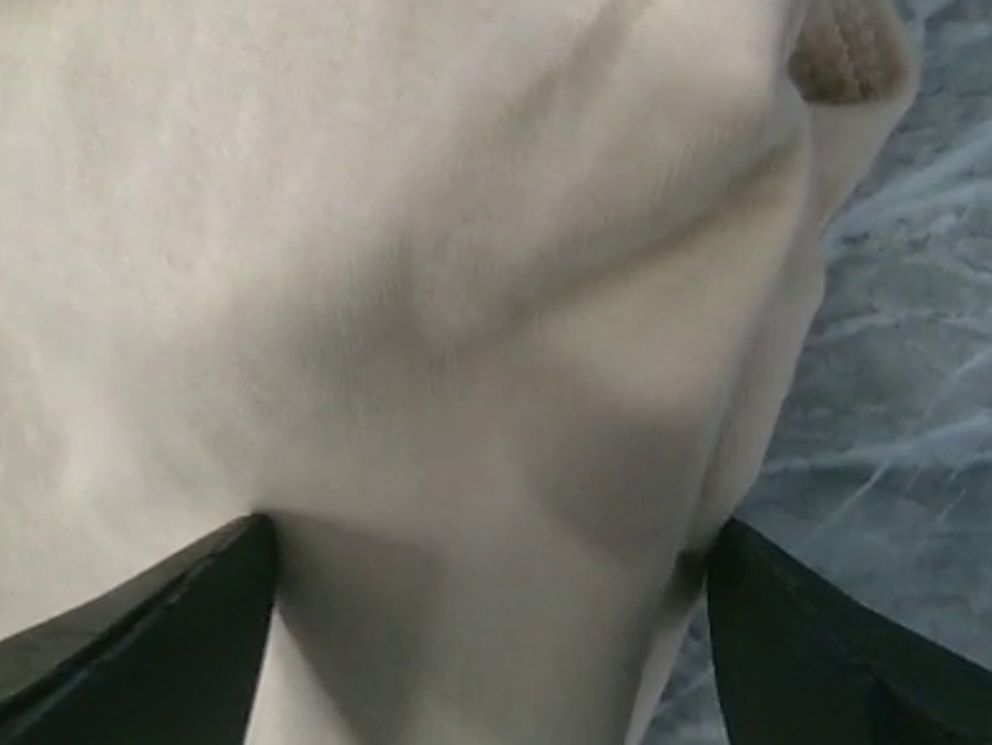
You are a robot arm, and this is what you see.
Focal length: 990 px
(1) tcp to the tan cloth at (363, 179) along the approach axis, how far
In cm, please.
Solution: 1.9cm.
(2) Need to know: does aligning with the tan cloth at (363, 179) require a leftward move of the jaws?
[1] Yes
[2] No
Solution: 1
